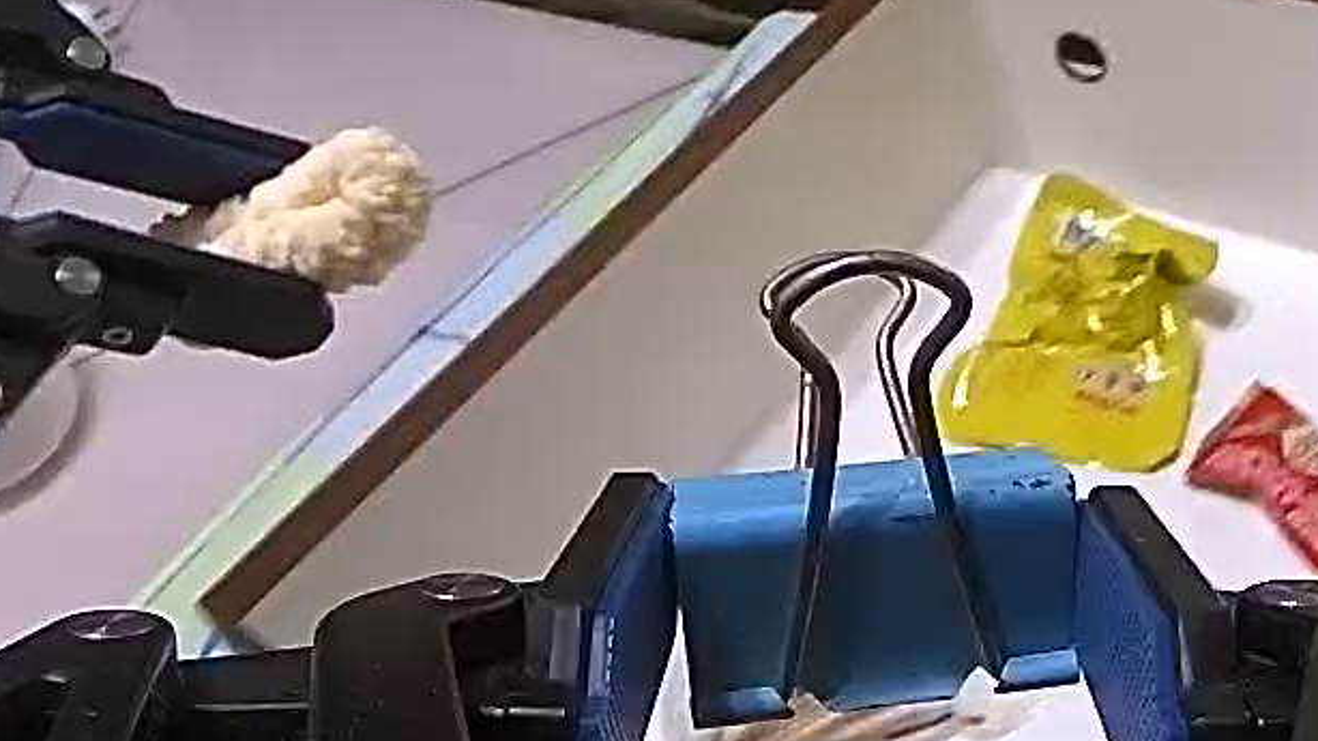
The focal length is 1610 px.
1. If the two were slid sideways, each keeping its distance from the camera, until they overlapped in the picture, which of the blue binder clip or the cream fluffy scrunchie would be partly hidden?
a: the blue binder clip b: the cream fluffy scrunchie
b
2. If the blue binder clip and the yellow packet at pixel (1085,316) were accidentally swapped, on which side of the yellow packet at pixel (1085,316) would the blue binder clip then be, left or right?
a: left b: right
b
3. If this photo were mirrored horizontally, would the yellow packet at pixel (1085,316) appear to the left or right of the blue binder clip?
a: right b: left
b
4. Would denying that the red packet at pixel (1299,480) is to the right of the cream fluffy scrunchie be a mistake?
a: yes b: no
a
5. Imagine arms parked at each side of the frame. Which arm, right or left, would need to stretch more to reach the cream fluffy scrunchie?
a: right b: left
a
